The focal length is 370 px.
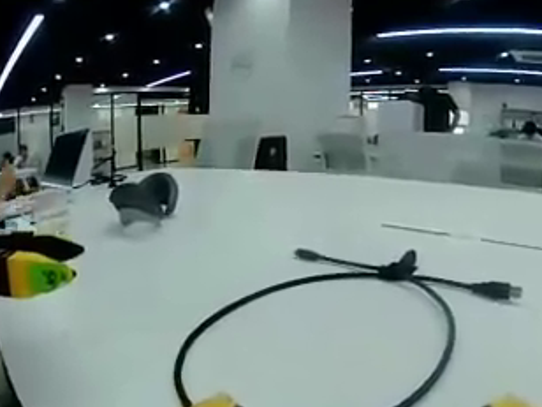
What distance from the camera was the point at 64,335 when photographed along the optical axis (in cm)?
29.6

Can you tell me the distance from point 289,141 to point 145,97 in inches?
168.75

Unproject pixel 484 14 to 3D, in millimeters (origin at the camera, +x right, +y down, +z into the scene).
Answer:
(2667, -2614, 3875)

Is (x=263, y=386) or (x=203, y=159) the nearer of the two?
(x=263, y=386)

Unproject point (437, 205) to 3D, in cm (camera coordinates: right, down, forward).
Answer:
(37.5, 0.1, 78.1)

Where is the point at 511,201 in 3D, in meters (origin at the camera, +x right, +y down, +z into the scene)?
(0.603, -0.012, 0.798)

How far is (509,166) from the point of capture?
6.482 feet

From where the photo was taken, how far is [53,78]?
5.604m

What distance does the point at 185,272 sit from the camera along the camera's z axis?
453 mm

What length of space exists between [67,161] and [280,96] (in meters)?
2.197

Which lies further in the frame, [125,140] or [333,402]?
[125,140]

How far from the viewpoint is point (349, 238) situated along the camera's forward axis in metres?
0.555

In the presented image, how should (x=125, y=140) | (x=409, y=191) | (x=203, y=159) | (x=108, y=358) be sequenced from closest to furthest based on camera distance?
(x=108, y=358) < (x=409, y=191) < (x=203, y=159) < (x=125, y=140)

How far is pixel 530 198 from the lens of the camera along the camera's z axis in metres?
0.842

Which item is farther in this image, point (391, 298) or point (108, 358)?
point (391, 298)

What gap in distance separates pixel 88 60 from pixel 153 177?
6112 millimetres

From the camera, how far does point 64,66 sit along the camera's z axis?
554.0 cm

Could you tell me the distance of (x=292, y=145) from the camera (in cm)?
318.4

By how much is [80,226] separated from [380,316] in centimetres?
67.6

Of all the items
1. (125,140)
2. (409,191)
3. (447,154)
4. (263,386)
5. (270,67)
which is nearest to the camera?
(263,386)

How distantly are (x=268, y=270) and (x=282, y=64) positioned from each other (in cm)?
286.2

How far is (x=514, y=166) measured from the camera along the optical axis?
1945 millimetres

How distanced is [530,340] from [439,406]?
11.8 centimetres
